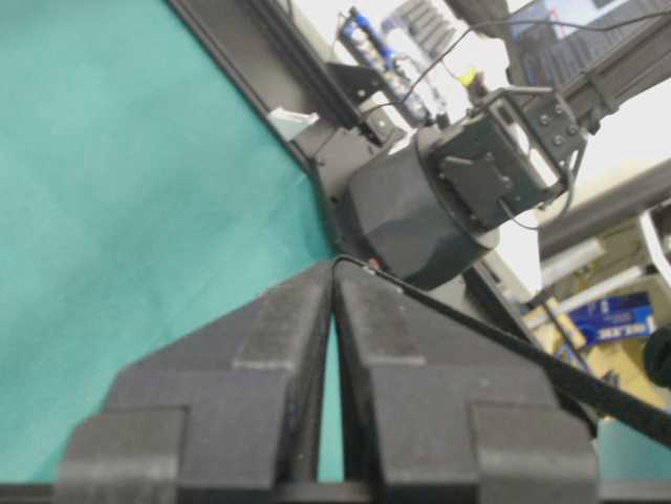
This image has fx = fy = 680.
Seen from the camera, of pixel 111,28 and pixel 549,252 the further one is pixel 549,252.
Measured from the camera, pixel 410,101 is 44.9 inches away.
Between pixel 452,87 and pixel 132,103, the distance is 42.2 inches.
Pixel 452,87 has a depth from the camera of 56.1 inches.
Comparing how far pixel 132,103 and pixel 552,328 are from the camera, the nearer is pixel 132,103.
